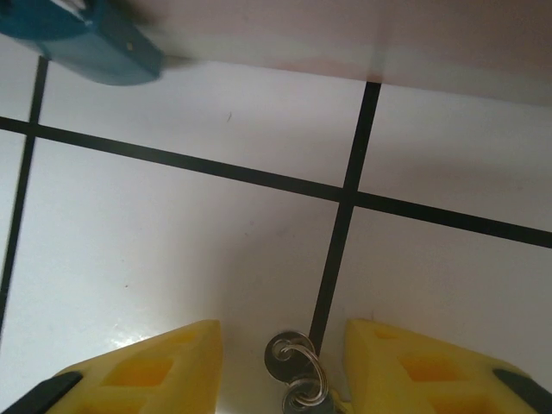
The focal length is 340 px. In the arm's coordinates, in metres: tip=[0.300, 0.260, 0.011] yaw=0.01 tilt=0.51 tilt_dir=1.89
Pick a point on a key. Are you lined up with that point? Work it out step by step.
Key: pixel (296, 392)
Spot straight below the gripper: (284, 334)
Offset right in the picture ≈ 0.003 m
Offset up in the picture ≈ -0.016 m
Picture right, in the arm's axes = (cos(yaw), sin(yaw)) = (cos(0.01), sin(0.01)) = (1.000, 0.010)
Picture up, in the arm's axes = (-sin(yaw), cos(yaw)) = (-0.010, 1.000)
Move = offset right × picture right + offset up × picture up = 0.003 × (1.000, 0.010) + (-0.016) × (-0.010, 1.000) = (0.003, -0.016) m
New position = tip + move = (0.300, 0.260) + (0.003, -0.016) = (0.303, 0.244) m
Distance to move = √(0.003² + (-0.016)²) = 0.016 m
Lined up (within 0.02 m)? 0.016 < 0.02, so yes
